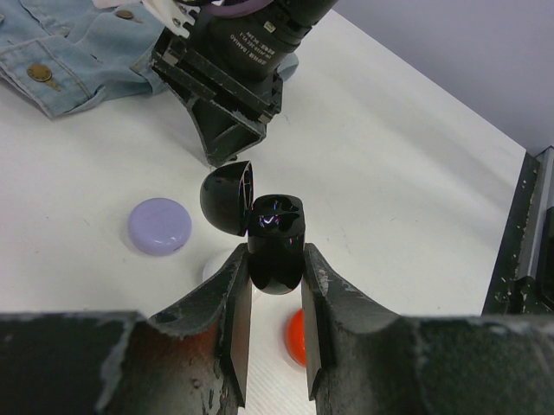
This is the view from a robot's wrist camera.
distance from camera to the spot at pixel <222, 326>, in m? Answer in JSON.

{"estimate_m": 0.071}

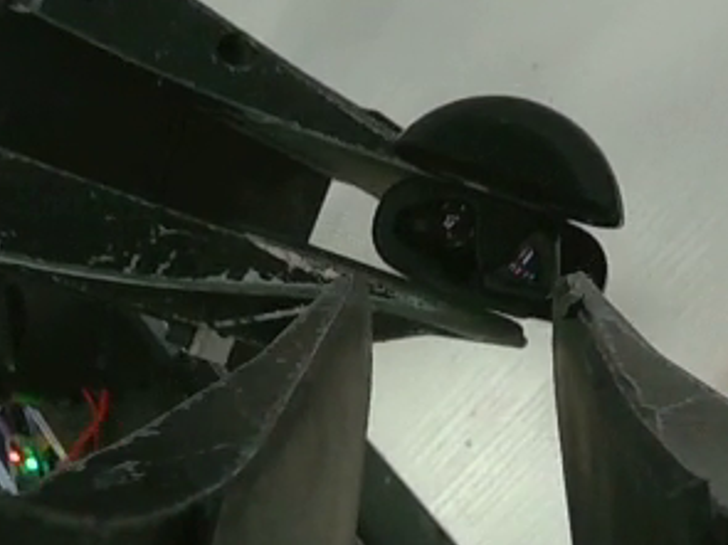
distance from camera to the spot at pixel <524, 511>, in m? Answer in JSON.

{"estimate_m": 0.404}

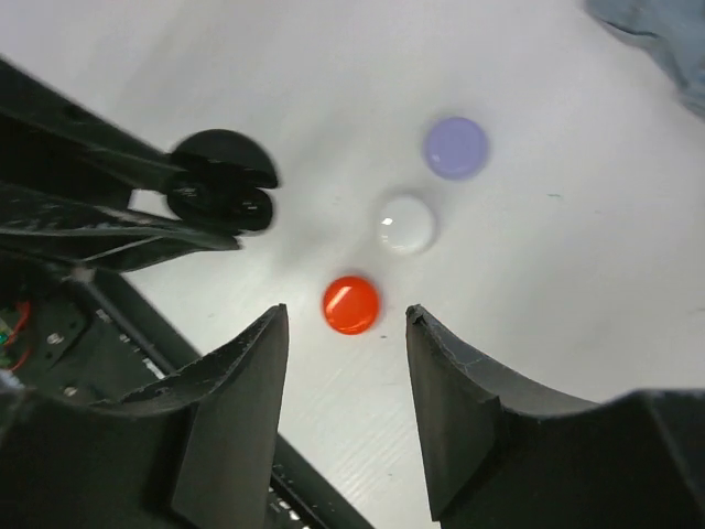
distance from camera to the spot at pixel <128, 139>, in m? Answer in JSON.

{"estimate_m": 0.187}

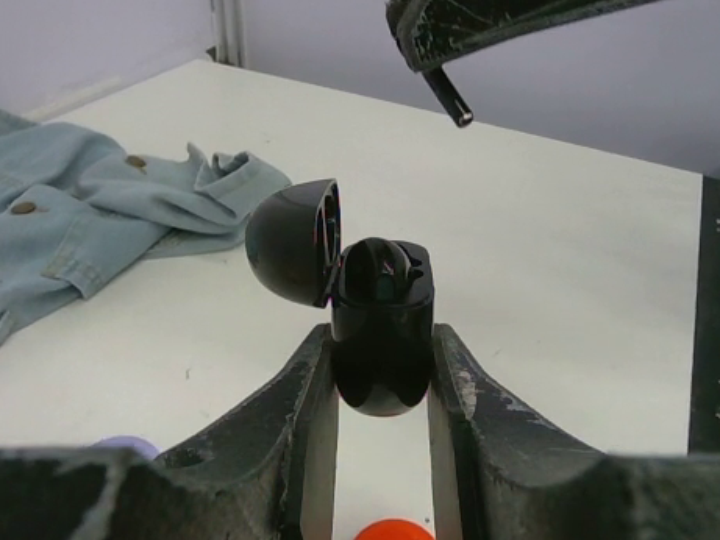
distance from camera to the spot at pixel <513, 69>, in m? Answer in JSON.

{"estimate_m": 0.764}

